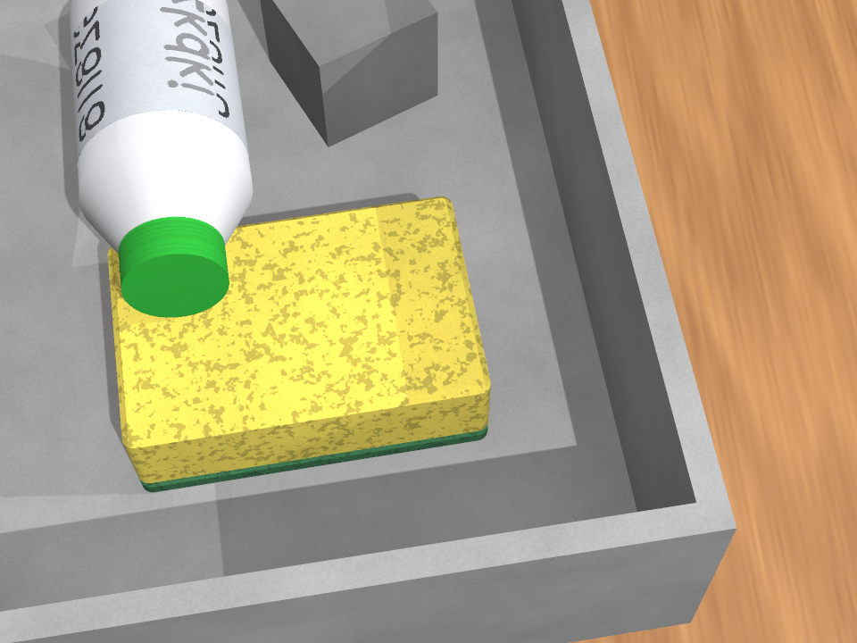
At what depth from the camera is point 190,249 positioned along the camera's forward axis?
0.40 meters

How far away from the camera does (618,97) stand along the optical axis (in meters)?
0.51

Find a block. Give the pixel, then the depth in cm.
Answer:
(353, 59), 46.9 cm

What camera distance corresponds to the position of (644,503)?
1.391 ft

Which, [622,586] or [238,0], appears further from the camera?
[238,0]

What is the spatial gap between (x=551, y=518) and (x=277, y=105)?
17.5 centimetres

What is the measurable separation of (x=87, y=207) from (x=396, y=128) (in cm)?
12.3

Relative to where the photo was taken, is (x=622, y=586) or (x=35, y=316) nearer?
(x=622, y=586)

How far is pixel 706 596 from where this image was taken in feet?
1.40

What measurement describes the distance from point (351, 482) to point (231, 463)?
0.04 meters

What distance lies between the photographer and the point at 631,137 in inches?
19.88

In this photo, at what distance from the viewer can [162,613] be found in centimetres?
34.7

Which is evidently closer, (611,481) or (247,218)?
(611,481)

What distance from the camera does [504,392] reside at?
1.493 ft

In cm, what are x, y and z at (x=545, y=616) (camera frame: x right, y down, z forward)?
(3.1, 7.9, 39.5)

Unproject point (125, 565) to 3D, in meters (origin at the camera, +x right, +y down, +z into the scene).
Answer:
(-0.088, 0.071, 0.429)

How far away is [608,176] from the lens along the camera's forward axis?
1.338 ft

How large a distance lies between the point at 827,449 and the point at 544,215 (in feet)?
0.39
